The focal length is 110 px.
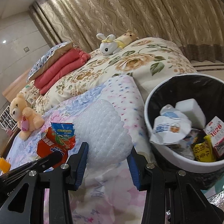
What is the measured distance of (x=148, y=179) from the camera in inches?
2.60

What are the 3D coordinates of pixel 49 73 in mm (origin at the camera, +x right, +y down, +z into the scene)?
(-569, -360, 859)

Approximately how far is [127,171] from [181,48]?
5.108ft

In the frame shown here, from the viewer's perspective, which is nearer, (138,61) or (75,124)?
(75,124)

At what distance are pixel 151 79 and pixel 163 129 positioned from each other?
0.315 metres

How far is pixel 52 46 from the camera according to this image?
1.550 meters

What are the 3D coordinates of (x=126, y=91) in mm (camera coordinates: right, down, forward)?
(43, -64, 328)

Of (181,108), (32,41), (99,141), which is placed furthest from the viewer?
(32,41)

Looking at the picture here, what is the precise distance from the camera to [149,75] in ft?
1.274

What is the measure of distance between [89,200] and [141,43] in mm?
770

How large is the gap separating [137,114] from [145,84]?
0.211m

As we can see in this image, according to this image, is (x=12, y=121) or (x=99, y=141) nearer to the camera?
(x=99, y=141)

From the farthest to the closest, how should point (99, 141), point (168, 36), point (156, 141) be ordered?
point (168, 36) → point (156, 141) → point (99, 141)

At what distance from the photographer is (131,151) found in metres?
0.097

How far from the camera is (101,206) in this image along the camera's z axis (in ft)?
0.392

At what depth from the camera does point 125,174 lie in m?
0.147

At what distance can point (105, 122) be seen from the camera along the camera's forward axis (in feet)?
0.361

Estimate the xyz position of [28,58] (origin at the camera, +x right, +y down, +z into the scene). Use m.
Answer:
(-1.272, -0.855, 1.211)

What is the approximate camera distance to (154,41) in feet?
1.896

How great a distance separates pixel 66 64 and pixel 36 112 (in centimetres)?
56.1

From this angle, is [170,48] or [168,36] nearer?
[170,48]

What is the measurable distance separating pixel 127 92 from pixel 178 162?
24.4cm

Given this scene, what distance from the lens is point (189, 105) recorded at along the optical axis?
0.560ft
